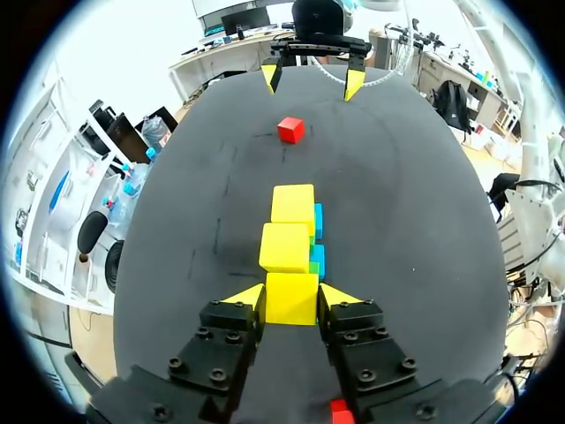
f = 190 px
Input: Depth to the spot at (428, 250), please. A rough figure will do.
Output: about 18 centimeters
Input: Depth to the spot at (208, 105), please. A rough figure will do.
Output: about 41 centimeters
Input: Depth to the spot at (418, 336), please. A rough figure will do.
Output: about 14 centimeters
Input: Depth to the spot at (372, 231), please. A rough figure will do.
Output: about 21 centimeters
